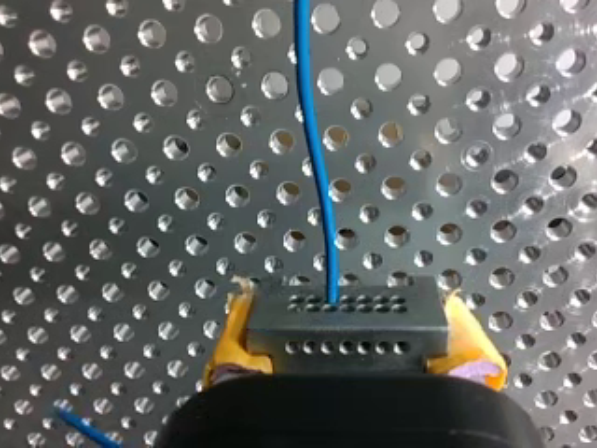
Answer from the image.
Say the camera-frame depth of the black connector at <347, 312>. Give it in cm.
Around 11.6 cm.
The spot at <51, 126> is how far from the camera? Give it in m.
Around 0.217 m.
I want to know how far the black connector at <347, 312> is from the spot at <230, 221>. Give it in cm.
Around 11.4 cm.
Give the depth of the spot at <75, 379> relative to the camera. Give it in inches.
Around 10.4 in.
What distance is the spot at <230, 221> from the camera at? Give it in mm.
Around 223 mm.
